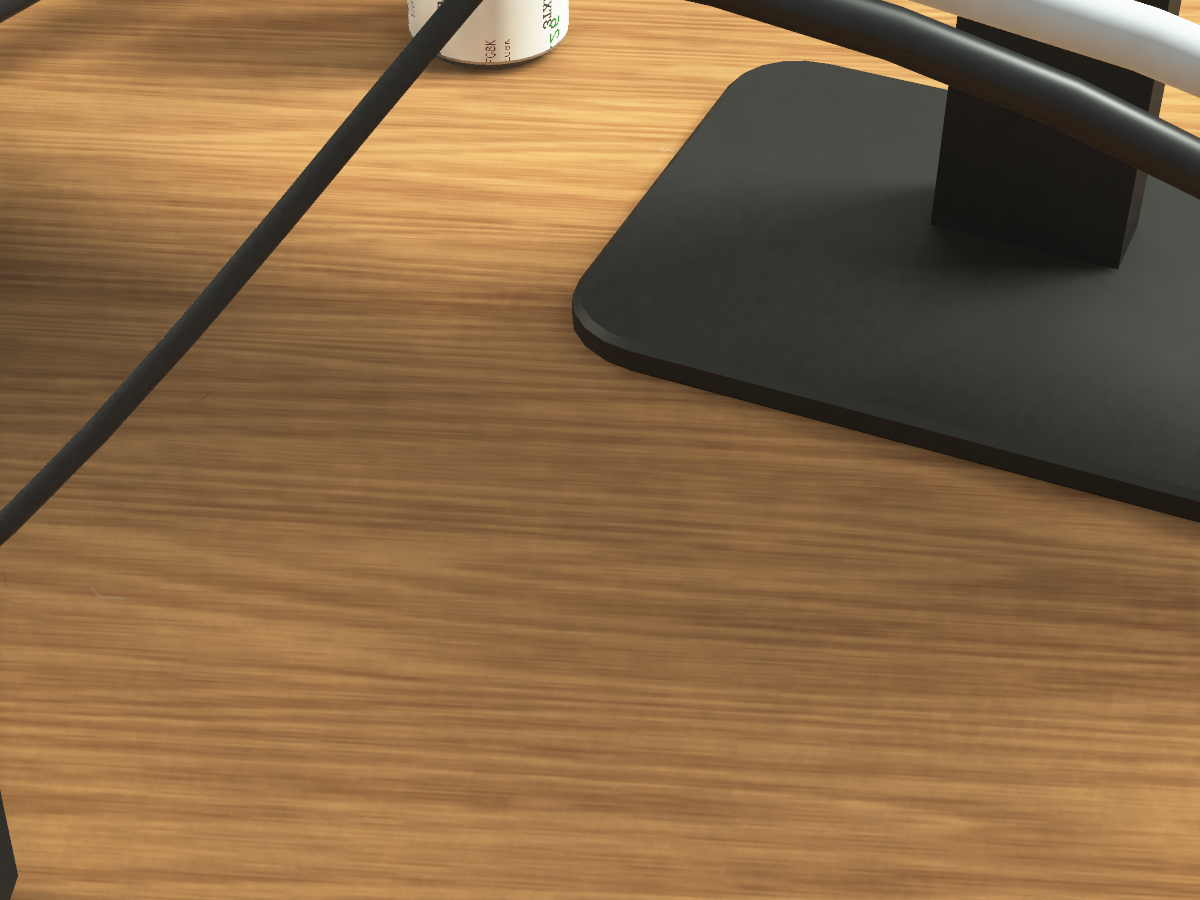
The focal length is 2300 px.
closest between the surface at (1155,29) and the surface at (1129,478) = The surface at (1155,29).
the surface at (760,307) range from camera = 0.632 meters.
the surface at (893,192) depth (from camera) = 0.679 meters.
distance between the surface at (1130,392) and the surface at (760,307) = 0.102 meters.
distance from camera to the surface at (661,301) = 0.633 meters.
